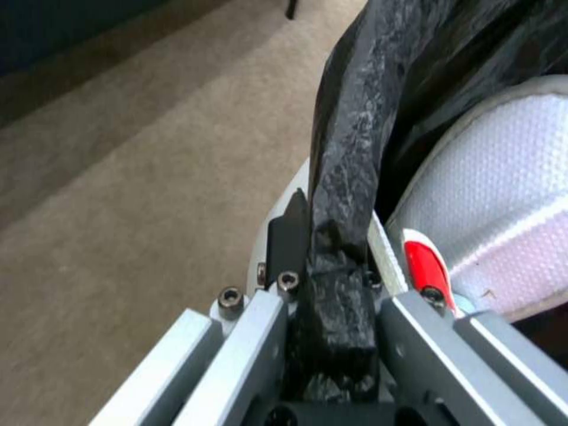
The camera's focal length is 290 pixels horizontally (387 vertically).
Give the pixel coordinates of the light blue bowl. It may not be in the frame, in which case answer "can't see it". can't see it
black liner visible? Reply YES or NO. YES
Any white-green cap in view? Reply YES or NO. NO
